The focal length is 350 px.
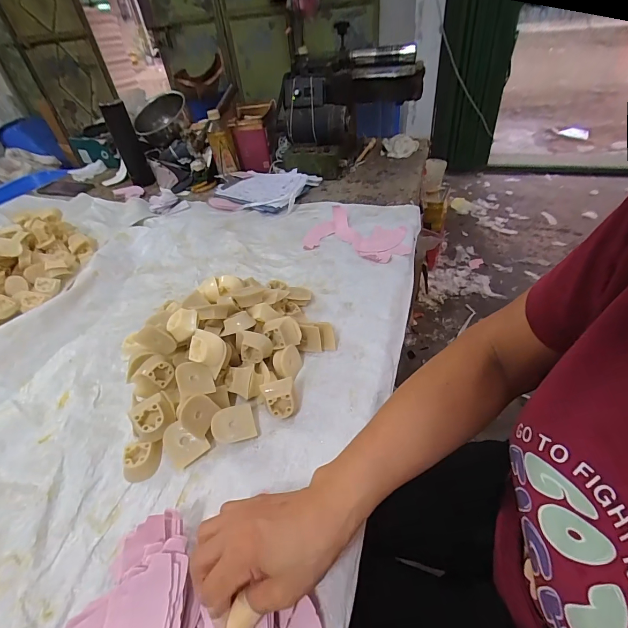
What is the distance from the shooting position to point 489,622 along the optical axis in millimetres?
359

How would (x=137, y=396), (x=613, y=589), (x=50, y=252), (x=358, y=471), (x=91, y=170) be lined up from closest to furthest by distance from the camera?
(x=613, y=589)
(x=358, y=471)
(x=137, y=396)
(x=50, y=252)
(x=91, y=170)

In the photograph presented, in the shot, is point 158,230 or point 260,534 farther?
point 158,230

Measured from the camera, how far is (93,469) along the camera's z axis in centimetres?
39.8

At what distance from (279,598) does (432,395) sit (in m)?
0.195

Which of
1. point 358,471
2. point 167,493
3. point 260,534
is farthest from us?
point 167,493

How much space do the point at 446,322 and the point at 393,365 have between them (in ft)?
3.554

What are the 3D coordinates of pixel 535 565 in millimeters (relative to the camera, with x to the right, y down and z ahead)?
(135, 153, 211)

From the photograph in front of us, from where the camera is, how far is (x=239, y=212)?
824 mm

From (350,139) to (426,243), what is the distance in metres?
0.448

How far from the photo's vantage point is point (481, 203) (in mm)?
2212

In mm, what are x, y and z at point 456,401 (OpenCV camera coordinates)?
(126, 77, 304)

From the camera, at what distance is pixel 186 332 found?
451 millimetres

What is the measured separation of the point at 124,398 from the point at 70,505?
139 millimetres

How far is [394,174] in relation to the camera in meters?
0.933

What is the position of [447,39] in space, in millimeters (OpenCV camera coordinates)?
(821, -1683, 2122)

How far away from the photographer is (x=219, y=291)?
539 millimetres

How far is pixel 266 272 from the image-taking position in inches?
25.45

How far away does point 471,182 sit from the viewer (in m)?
2.363

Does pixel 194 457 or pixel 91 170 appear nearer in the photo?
pixel 194 457

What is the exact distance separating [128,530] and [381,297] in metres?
0.458

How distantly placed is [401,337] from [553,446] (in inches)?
12.02

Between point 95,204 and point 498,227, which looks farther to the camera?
point 498,227
